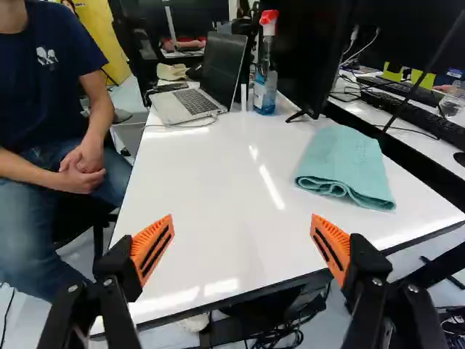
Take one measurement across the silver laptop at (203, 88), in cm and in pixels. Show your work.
True size ≈ 34.3 cm
Edges: (170, 124), (246, 42)
Size in the image = sqrt((246 - 170)^2 + (124 - 42)^2) = 112 px
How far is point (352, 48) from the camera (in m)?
0.706
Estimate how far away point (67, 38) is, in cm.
48.4
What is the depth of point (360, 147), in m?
0.411
